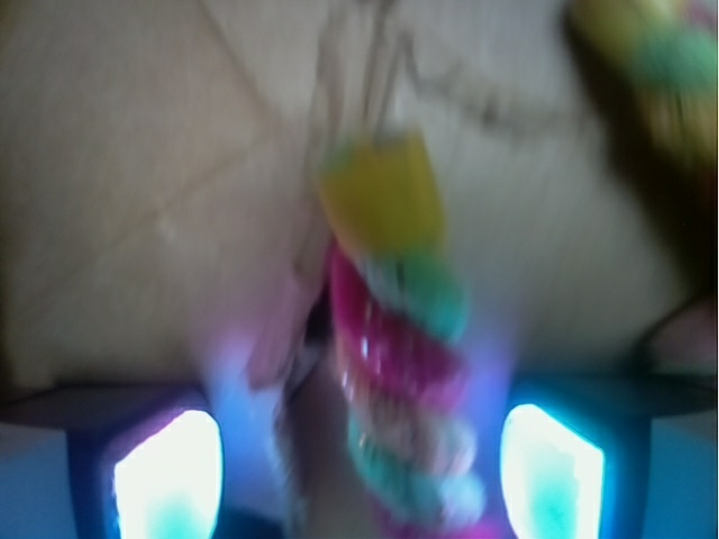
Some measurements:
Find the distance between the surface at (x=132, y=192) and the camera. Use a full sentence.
The surface at (x=132, y=192) lies at roughly 6.1 centimeters from the camera.
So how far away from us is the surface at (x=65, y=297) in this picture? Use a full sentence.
The estimated depth of the surface at (x=65, y=297) from the camera is 6.6 centimeters.
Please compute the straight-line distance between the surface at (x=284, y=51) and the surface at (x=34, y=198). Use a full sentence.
Taking depth into account, the surface at (x=284, y=51) and the surface at (x=34, y=198) are 5.1 centimeters apart.
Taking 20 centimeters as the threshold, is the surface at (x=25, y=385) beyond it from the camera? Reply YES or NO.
NO
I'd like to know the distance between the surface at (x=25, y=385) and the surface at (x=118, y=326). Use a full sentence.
The estimated distance from the surface at (x=118, y=326) to the surface at (x=25, y=385) is 2.8 centimeters.
